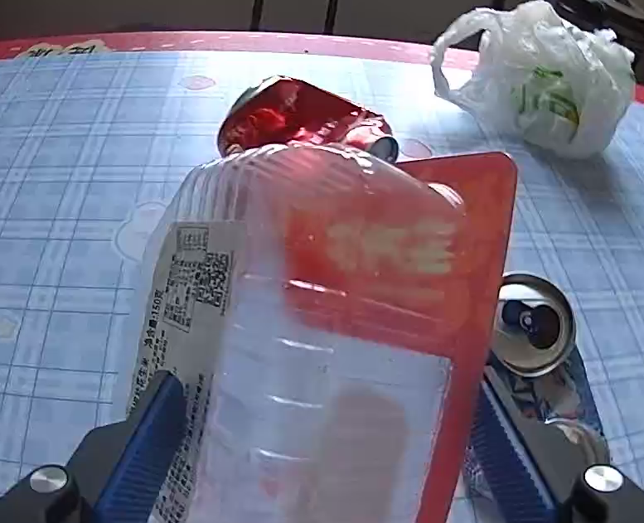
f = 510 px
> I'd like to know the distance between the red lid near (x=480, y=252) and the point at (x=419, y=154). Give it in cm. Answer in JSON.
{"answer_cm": 26.4}
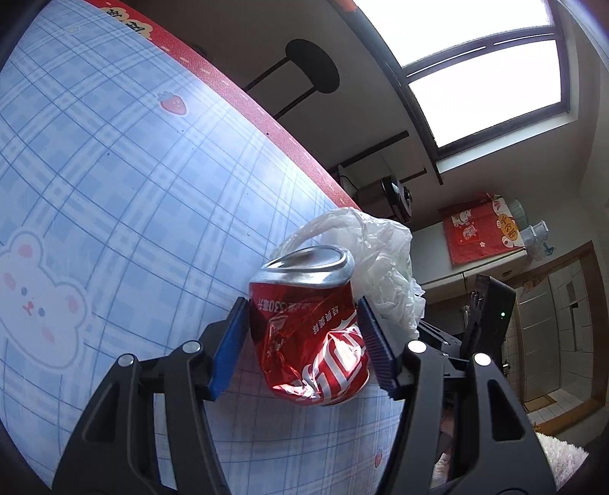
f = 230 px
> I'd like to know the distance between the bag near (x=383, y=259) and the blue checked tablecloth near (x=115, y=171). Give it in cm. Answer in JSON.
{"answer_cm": 21.5}
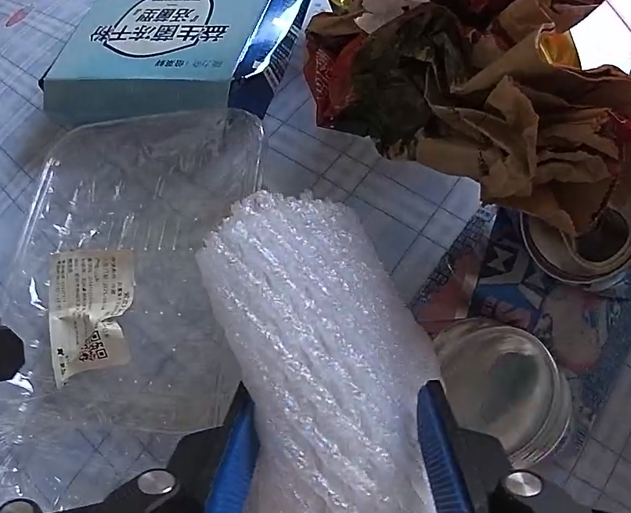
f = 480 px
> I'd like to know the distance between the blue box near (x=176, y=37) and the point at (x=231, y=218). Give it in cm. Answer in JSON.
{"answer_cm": 14.4}
